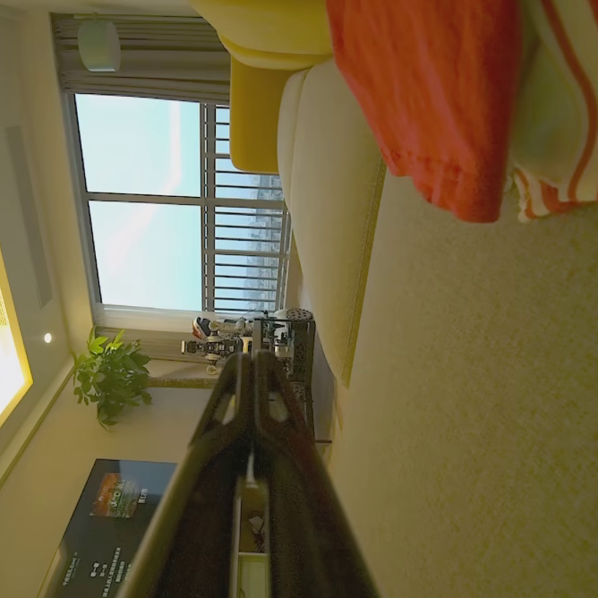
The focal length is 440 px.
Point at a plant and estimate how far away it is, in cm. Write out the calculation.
Location: (113, 378)
Opposite edges: (109, 342), (114, 423)
Apparent size = sqrt((114 - 109)^2 + (423 - 342)^2) = 81 px
Physical size ≈ 71.2 cm
Distance = focal length * physical size / apparent size = 440 * 71.2 / 81 = 386.8 cm
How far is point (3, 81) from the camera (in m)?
3.243
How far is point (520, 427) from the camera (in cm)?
18.5
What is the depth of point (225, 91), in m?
3.504
